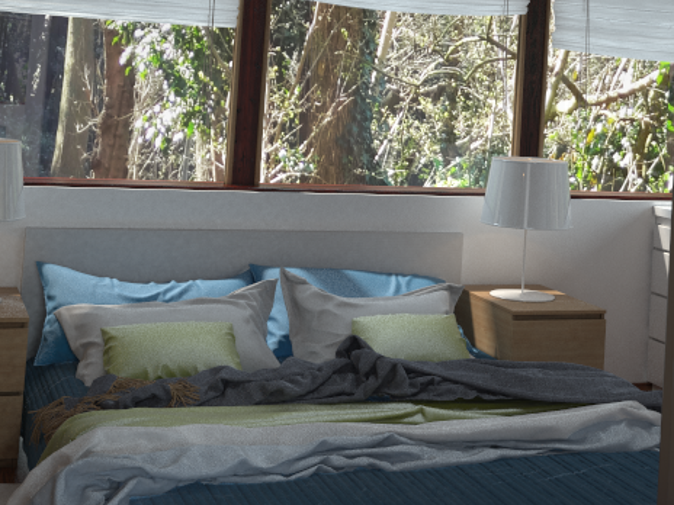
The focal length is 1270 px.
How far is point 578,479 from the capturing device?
3799 mm

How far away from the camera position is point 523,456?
4.00 meters

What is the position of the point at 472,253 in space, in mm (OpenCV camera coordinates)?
(613, 3, 5796)

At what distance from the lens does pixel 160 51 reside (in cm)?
537

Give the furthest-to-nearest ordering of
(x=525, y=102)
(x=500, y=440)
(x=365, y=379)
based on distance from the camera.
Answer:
1. (x=525, y=102)
2. (x=365, y=379)
3. (x=500, y=440)

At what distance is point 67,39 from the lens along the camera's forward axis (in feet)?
17.2

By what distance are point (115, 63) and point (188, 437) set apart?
2102 mm

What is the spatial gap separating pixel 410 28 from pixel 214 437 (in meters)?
2.51

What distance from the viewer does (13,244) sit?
5179mm

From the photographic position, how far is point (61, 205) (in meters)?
5.21

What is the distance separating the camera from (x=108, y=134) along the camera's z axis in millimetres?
5359

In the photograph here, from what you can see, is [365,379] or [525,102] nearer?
[365,379]

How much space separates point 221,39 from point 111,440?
225cm

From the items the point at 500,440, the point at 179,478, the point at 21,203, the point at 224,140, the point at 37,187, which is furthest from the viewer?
the point at 224,140

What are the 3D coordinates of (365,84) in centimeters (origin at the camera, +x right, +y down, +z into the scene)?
(12, -74, 567)

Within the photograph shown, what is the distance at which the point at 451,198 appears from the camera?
5.72 m

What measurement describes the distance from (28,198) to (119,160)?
1.37 ft

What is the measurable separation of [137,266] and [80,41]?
0.95 metres

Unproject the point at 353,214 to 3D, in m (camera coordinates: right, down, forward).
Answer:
(0.07, -0.17, 5.59)

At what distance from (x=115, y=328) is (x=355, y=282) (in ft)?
3.73

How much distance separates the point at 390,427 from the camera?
4.02 m

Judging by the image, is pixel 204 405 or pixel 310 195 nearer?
pixel 204 405
